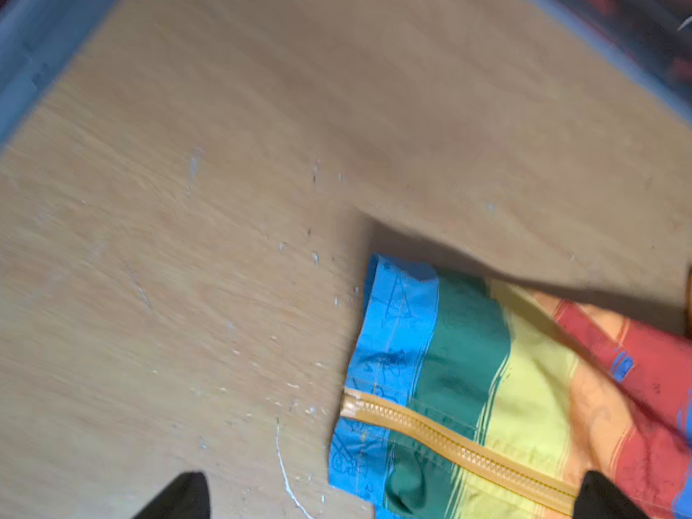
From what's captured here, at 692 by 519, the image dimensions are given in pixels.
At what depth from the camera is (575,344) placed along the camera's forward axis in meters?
0.31

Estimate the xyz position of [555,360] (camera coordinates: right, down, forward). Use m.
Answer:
(0.148, 0.066, 0.277)

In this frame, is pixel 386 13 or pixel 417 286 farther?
pixel 386 13

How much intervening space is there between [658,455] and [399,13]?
0.39m

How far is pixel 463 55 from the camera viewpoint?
0.37m

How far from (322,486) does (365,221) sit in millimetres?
180

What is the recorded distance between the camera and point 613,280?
0.36 metres

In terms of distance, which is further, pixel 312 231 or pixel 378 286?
pixel 312 231

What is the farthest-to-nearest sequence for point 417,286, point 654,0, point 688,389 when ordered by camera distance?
point 654,0 → point 688,389 → point 417,286

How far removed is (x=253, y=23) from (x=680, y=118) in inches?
16.88

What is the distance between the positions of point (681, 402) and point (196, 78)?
0.44 m

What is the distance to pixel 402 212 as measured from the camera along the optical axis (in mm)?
330

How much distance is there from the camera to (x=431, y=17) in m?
0.37

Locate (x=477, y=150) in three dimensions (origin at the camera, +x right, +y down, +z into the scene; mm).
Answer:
(117, -88, 352)

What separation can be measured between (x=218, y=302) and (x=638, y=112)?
1.411 ft

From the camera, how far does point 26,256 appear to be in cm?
28.1

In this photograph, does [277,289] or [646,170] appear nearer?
[277,289]

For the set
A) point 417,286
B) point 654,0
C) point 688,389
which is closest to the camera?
point 417,286

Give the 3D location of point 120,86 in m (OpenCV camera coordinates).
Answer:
(-0.156, -0.113, 0.308)

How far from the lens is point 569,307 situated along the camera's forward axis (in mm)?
322

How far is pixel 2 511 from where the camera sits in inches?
10.09

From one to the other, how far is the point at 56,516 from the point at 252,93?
284 mm

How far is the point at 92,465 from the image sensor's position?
0.27 meters
